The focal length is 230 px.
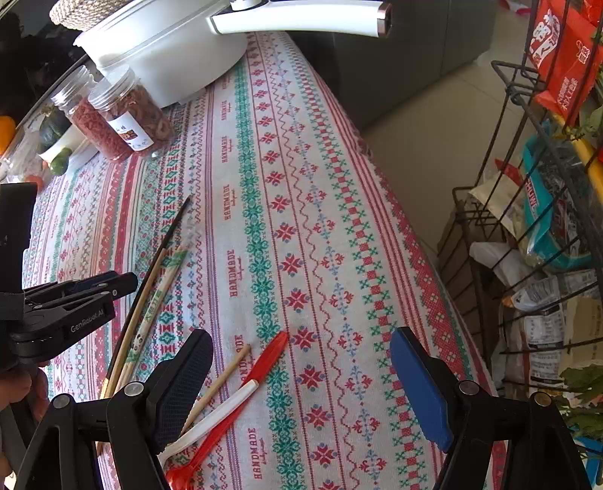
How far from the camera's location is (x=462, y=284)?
0.33 metres

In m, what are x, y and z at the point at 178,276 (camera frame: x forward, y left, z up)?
(0.233, 0.113, -0.021)

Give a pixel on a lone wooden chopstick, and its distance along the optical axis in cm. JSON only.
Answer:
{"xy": [222, 377], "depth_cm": 18.8}

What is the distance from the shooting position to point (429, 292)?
0.607 ft

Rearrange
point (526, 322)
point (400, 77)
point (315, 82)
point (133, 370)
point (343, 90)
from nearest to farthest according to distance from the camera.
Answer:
point (526, 322) → point (133, 370) → point (315, 82) → point (343, 90) → point (400, 77)

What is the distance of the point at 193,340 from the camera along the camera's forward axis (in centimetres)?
9.3

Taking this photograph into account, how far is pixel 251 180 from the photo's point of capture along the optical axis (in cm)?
25.6

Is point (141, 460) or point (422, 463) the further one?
point (422, 463)

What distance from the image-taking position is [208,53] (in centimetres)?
28.2

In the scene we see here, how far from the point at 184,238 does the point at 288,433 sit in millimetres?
192

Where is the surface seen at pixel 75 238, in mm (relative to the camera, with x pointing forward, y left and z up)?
(285, 311, 21)

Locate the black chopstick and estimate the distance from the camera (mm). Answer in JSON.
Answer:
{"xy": [170, 230], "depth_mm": 251}

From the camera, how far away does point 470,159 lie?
1.893ft

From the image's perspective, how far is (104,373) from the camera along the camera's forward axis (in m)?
0.21

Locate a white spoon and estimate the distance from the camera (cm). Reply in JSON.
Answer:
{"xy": [218, 411], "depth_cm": 17.5}

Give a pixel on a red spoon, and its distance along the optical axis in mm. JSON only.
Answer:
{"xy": [263, 362], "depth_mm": 188}

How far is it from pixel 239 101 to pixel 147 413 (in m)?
0.35

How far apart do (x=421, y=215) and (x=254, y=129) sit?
40.2cm

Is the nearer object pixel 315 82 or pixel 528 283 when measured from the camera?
pixel 528 283

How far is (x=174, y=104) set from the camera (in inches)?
13.44

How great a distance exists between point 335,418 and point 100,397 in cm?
23.5
